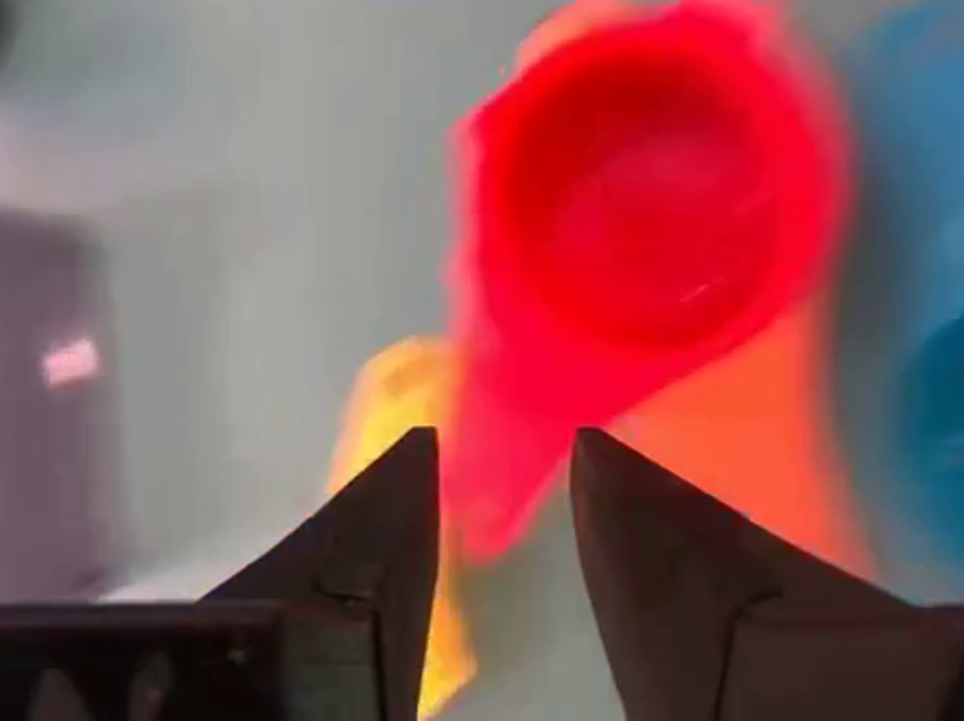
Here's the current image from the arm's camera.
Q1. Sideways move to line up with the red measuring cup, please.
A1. About 1.6 inches to the right, I think.

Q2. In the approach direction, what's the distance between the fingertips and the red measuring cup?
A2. I'd say 2.9 inches.

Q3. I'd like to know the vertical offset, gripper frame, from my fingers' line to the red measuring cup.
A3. Move 1.5 inches up.

